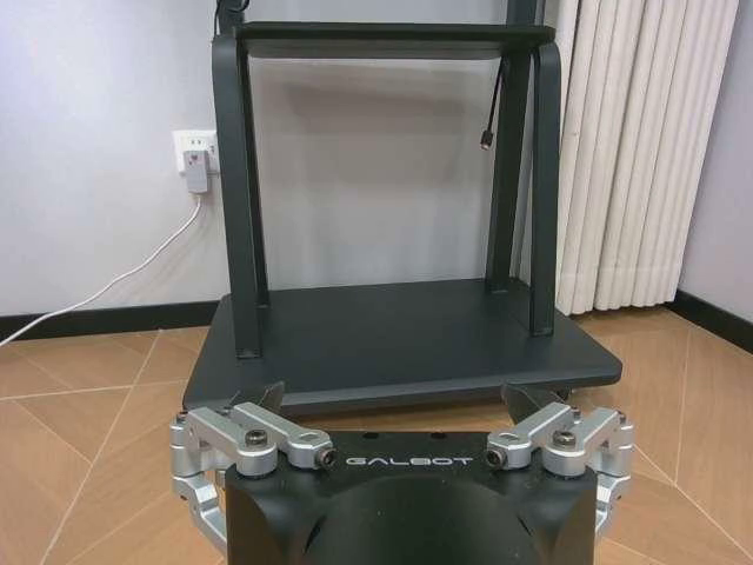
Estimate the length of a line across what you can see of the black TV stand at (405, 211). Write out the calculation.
Physical span ≈ 55.5 cm
Opposite edges: (401, 404), (410, 24)
Span in the image = sqrt((410 - 401)^2 + (404 - 24)^2) = 380 px
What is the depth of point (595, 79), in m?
0.887
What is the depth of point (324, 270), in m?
1.092
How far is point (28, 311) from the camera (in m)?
1.005
